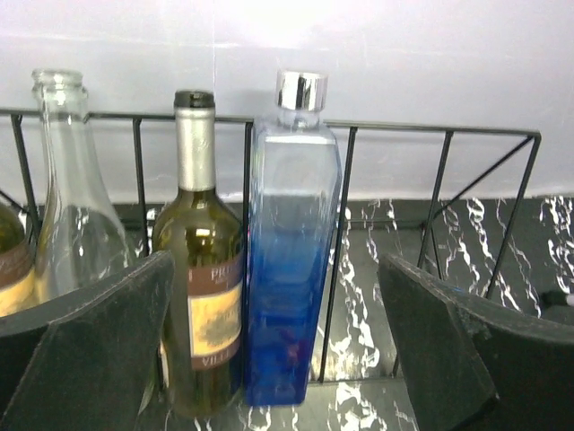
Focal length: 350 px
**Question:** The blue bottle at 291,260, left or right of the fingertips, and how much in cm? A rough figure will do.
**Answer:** 1cm right.

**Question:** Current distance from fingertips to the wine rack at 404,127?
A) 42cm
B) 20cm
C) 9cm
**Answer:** B) 20cm

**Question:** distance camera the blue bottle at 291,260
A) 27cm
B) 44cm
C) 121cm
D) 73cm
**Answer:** A) 27cm

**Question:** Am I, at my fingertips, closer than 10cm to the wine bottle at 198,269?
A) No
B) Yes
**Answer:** A) No

